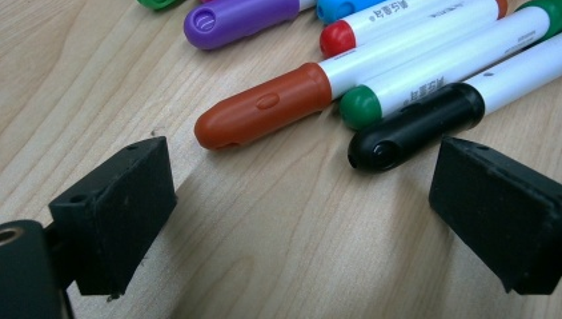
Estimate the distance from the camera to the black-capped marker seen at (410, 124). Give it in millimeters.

90 millimetres.

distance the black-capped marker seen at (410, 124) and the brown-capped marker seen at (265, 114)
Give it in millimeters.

46 millimetres.

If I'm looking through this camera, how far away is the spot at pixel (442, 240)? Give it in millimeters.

92 millimetres.

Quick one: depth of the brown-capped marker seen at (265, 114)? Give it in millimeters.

94 millimetres.

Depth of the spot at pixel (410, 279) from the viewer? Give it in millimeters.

88 millimetres.

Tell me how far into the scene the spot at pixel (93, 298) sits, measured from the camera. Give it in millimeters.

80 millimetres.

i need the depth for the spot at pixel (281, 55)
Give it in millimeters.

121 millimetres.

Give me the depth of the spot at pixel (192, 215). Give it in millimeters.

95 millimetres.

